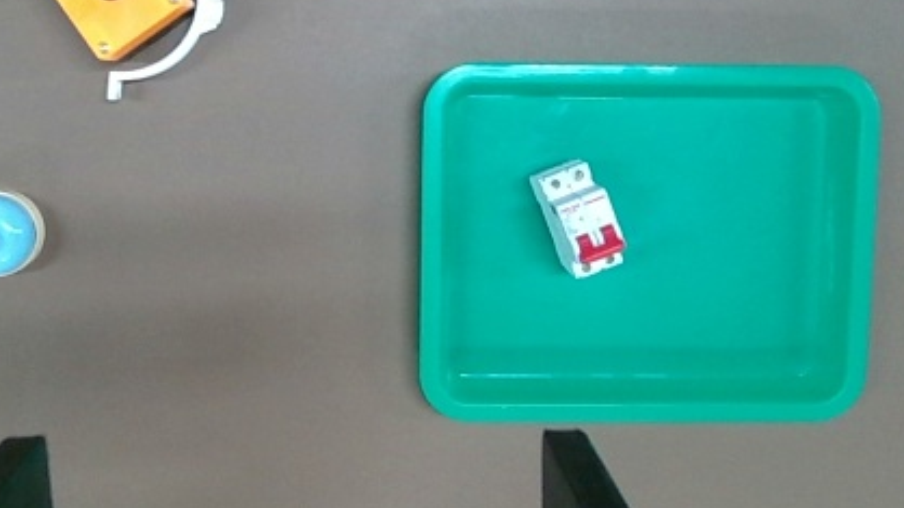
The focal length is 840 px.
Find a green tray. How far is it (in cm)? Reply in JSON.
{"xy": [738, 171], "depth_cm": 62.8}
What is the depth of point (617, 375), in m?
0.635
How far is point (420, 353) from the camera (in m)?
0.613
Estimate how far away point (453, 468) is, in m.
0.645
